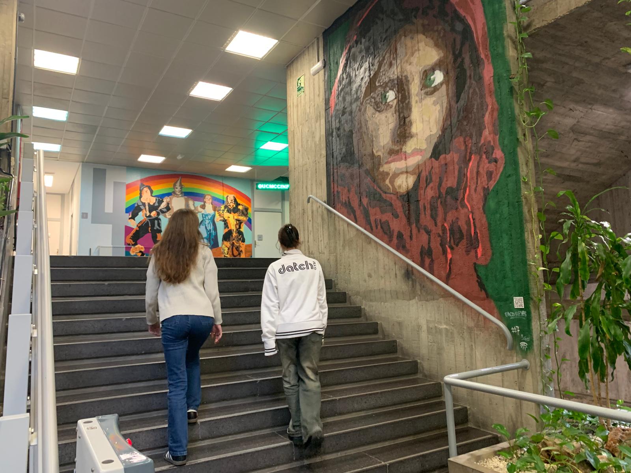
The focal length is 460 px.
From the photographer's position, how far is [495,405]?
3.77 meters

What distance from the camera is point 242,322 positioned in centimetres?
470

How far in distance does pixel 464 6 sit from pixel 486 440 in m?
3.87

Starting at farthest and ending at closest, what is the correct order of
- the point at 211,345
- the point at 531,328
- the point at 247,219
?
the point at 247,219, the point at 211,345, the point at 531,328

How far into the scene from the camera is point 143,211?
12.8 m

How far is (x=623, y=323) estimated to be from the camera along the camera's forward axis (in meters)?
2.87

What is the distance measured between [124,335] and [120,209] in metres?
9.20

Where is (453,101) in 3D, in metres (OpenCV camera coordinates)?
(1.33, -1.30, 4.43)

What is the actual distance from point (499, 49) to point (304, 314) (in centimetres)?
287

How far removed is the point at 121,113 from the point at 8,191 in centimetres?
594

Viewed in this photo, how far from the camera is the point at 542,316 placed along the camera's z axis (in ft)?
11.7

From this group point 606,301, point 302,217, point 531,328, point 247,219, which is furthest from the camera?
point 247,219

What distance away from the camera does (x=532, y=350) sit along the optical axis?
354 centimetres

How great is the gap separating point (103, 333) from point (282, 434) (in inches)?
76.4

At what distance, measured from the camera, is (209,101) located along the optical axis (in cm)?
874

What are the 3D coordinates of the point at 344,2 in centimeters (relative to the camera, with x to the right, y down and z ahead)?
(39, -308, 606)

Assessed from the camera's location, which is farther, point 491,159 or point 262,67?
point 262,67

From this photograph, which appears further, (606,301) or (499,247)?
(499,247)

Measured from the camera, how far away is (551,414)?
290cm

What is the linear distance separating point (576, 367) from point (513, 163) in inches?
159

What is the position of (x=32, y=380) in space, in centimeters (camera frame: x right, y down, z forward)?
(-91, 46, 147)

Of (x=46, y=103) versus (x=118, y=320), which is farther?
(x=46, y=103)

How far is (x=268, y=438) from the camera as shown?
3.21 m
